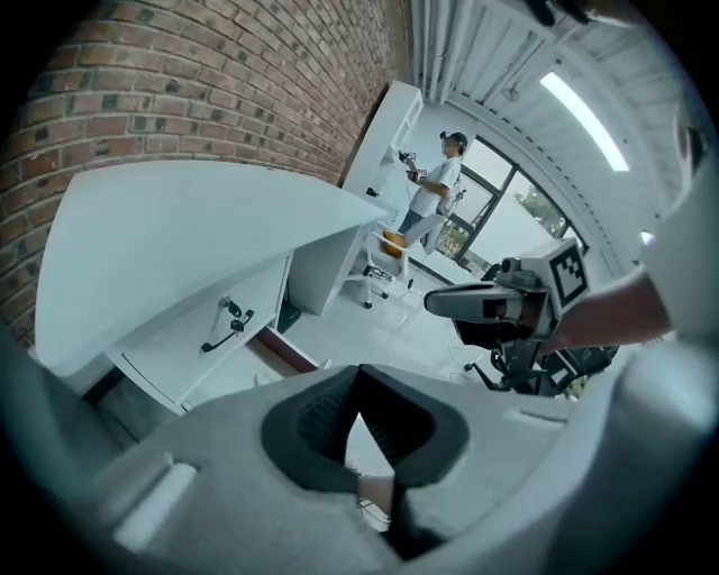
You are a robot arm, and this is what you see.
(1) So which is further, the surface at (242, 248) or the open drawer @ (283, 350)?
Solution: the open drawer @ (283, 350)
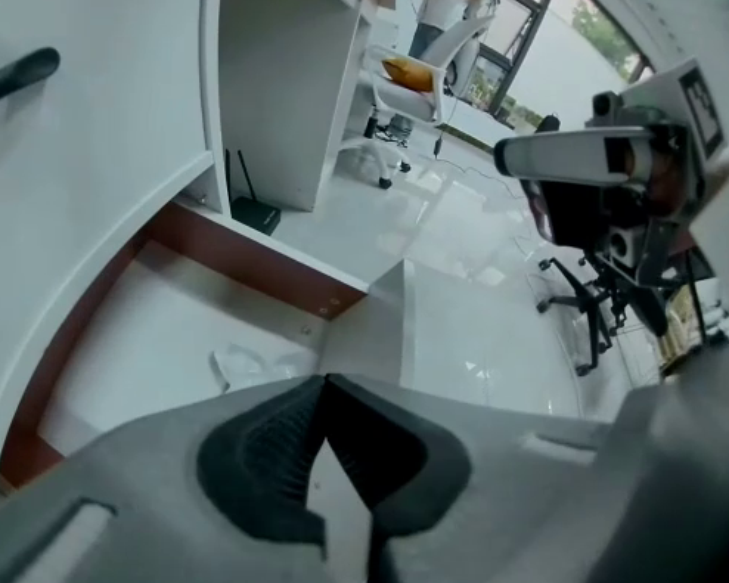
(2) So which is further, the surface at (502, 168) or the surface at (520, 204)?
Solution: the surface at (520, 204)
